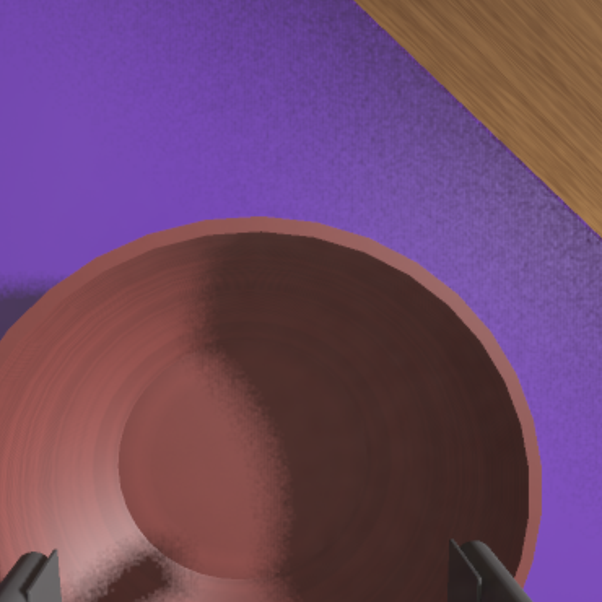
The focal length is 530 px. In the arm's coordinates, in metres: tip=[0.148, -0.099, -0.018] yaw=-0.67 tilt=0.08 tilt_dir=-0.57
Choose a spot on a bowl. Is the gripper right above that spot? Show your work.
Bowl: pixel (243, 490)
Spot straight below the gripper: (242, 496)
Offset right in the image ≈ 0.001 m
Offset up in the image ≈ 0.002 m
Image right, in the arm's axes = (cos(yaw), sin(yaw)) = (cos(-0.67), sin(-0.67)) = (0.784, -0.621)
Image up, in the arm's axes = (-sin(yaw), cos(yaw)) = (0.621, 0.784)
Move = offset right · image right + offset up · image up = 0.001 · (0.784, -0.621) + 0.002 · (0.621, 0.784) = (0.002, 0.001) m
Goal = tip + move = (0.148, -0.099) + (0.002, 0.001) = (0.150, -0.098) m
Distance to move = √(0.002² + 0.001²) = 0.002 m
Lined up (within 0.02 m)? 0.002 < 0.02, so yes
